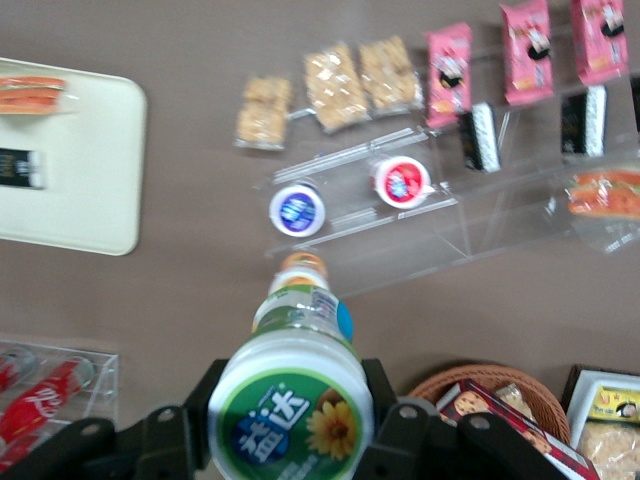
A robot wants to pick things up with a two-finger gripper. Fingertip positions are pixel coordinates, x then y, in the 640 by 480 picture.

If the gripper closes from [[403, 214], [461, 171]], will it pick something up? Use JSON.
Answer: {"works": false, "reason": "slips"}

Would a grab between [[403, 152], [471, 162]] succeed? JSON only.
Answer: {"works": false, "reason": "finger_hits_object"}

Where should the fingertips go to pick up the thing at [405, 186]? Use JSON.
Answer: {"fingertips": [[387, 212], [406, 149]]}

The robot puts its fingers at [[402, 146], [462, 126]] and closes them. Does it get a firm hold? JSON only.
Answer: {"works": false, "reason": "finger_hits_object"}

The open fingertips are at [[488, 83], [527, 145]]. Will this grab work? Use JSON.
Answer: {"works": false, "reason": "misses"}

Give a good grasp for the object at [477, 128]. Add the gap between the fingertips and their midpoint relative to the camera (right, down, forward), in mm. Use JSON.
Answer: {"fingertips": [[445, 148], [504, 124]], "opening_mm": 75, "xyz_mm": [182, -126, 463]}

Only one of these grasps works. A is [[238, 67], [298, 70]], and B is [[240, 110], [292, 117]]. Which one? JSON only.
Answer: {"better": "B", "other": "misses"}

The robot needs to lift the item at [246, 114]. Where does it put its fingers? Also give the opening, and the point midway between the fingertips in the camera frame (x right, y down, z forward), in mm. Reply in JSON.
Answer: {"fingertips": [[238, 108], [295, 117]], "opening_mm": 82, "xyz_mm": [-82, -181, 545]}

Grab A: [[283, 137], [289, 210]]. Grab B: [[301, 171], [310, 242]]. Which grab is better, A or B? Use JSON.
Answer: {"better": "B", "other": "finger_hits_object"}

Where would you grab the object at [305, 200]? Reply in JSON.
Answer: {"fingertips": [[270, 191], [330, 224]]}

